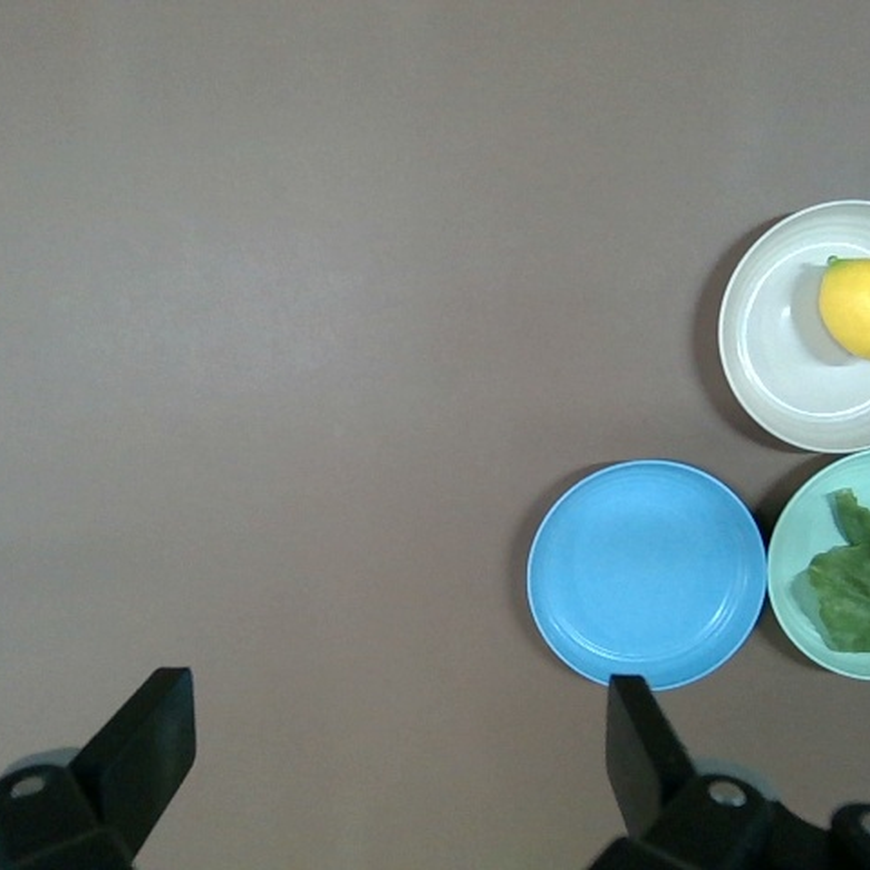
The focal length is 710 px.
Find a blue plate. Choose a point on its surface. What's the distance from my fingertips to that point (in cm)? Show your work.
Where the fingertips would meet: at (402, 708), depth: about 16.4 cm
Blue plate: at (647, 557), depth: about 59.9 cm
Ahead = object depth - fingertip depth = 59.9 - 16.4 = 43.5 cm
Right of the fingertips: about 18.3 cm
Down from the fingertips: about 3.6 cm
Straight-line distance = sqrt(ahead^2 + right^2 + down^2) = sqrt(43.5^2 + 18.3^2 + 3.6^2) = 47.3 cm
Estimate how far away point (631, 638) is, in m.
0.607
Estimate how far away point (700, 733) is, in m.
0.620
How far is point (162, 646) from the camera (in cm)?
63.1
